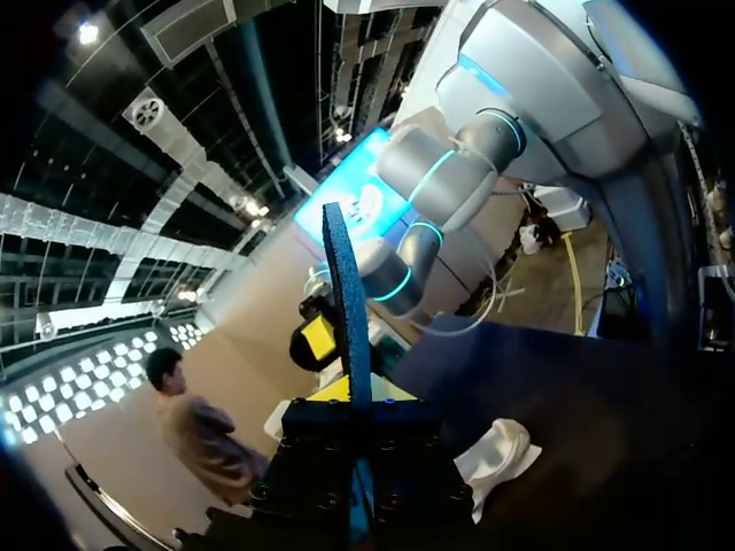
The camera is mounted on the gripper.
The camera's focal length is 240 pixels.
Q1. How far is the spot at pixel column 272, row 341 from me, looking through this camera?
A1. 235.9cm

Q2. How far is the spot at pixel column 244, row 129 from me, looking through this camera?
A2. 378.7cm

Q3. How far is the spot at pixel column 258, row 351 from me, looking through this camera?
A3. 236.0cm

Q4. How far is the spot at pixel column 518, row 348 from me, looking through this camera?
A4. 52.9cm

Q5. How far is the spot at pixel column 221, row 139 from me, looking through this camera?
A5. 352.6cm

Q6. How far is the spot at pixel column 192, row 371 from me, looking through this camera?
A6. 189.1cm

